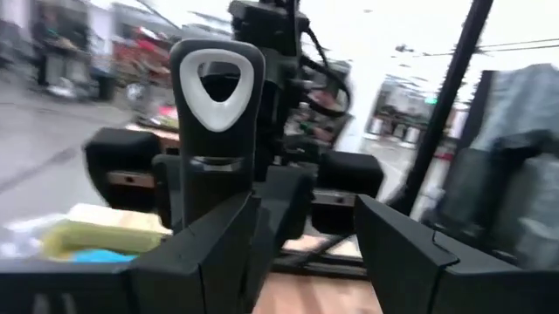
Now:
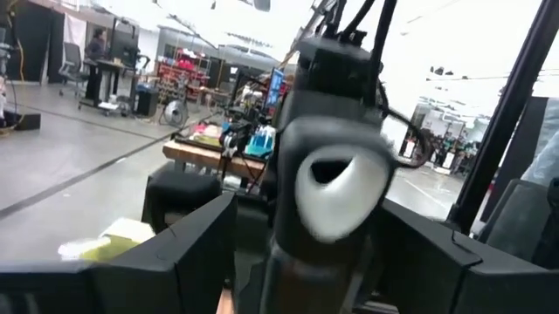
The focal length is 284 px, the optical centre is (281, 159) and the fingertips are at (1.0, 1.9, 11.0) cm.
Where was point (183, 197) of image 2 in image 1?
[124, 152]
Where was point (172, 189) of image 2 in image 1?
[111, 145]
